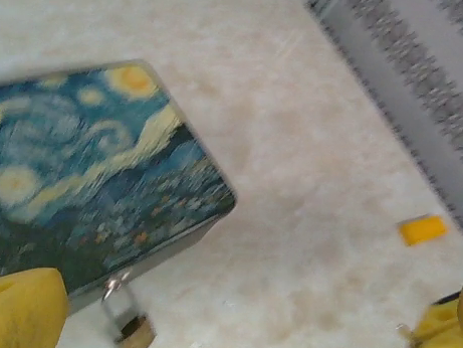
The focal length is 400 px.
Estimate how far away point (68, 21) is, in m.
0.492
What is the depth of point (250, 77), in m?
0.605
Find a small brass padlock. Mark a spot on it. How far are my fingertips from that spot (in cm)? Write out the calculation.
Where the fingertips would meet: pixel (262, 291), depth ~ 9.4 cm
Small brass padlock: pixel (133, 327), depth ~ 31.7 cm
Forward = object depth - fingertip depth = 31.7 - 9.4 = 22.3 cm
Right of the fingertips ~ -10.3 cm
Down from the fingertips ~ 11.1 cm
Straight-line distance = sqrt(forward**2 + right**2 + down**2) = sqrt(22.3**2 + (-10.3)**2 + 11.1**2) = 27.0 cm
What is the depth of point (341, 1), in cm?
85.1
